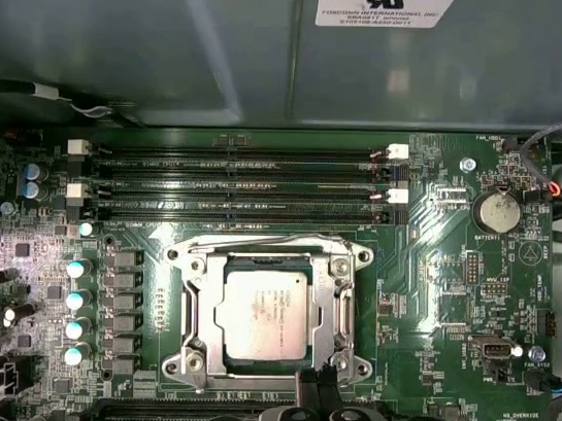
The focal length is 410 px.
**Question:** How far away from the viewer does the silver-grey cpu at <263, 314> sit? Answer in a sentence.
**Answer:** Seen from the camera, the silver-grey cpu at <263, 314> lies at a depth of 7.6 inches.

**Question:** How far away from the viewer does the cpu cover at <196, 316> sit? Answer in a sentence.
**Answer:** Seen from the camera, the cpu cover at <196, 316> lies at a depth of 7.7 inches.

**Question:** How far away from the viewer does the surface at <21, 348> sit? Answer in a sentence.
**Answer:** Seen from the camera, the surface at <21, 348> lies at a depth of 7.9 inches.

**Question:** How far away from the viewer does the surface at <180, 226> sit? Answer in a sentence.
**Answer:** Seen from the camera, the surface at <180, 226> lies at a depth of 8.0 inches.

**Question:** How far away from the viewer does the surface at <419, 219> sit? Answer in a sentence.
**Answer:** Seen from the camera, the surface at <419, 219> lies at a depth of 8.0 inches.

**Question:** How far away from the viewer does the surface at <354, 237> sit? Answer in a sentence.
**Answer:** Seen from the camera, the surface at <354, 237> lies at a depth of 8.0 inches.

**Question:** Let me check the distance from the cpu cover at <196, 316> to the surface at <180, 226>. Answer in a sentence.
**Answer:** The segment joining the cpu cover at <196, 316> and the surface at <180, 226> has a length of 1.7 inches.

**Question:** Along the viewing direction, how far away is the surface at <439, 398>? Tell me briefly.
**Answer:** The camera depth at the surface at <439, 398> is 7.9 inches.

